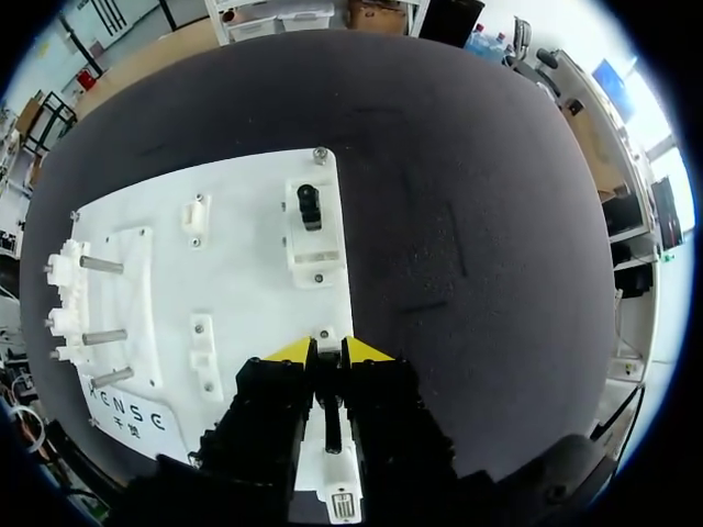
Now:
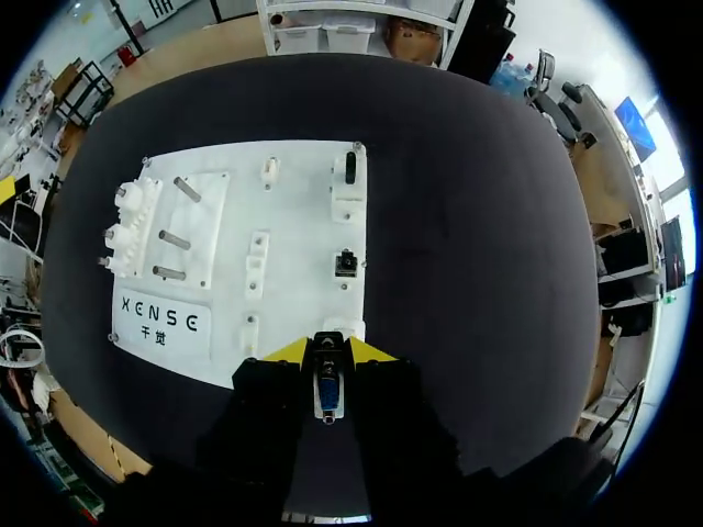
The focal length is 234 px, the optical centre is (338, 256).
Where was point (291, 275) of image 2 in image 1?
hidden
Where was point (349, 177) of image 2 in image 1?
[309, 225]
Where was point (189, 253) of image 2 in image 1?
[128, 343]
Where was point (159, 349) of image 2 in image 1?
[137, 441]
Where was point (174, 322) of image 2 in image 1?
[140, 418]
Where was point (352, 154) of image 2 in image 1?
[307, 188]
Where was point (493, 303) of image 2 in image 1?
[520, 345]
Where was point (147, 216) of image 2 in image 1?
[82, 292]
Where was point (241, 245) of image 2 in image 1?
[181, 330]
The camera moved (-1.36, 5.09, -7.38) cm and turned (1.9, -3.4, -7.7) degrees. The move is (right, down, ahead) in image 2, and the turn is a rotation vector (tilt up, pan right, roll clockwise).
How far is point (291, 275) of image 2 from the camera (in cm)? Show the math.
Same point in image 1: hidden, so can't triangulate
Depth ~ 19.7 cm
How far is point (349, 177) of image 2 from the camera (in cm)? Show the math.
Same point in image 1: (309, 225)
Lens distortion: small
Corrected for the turn = (309, 225) rotated by (-1.9, 3.4, 7.7) degrees = (327, 230)
Parallax in y = 230 - 177 = 53 px
Pixels from centre = 230 - 256 = -26 px
Depth = (focal length * move down - pixels from centre * move ahead) / parallax = (234 * 5.09 - (-26) * (-7.38)) / 53 = (1191.06 - 191.88) / 53 = 999.18 / 53 = 18.9 cm
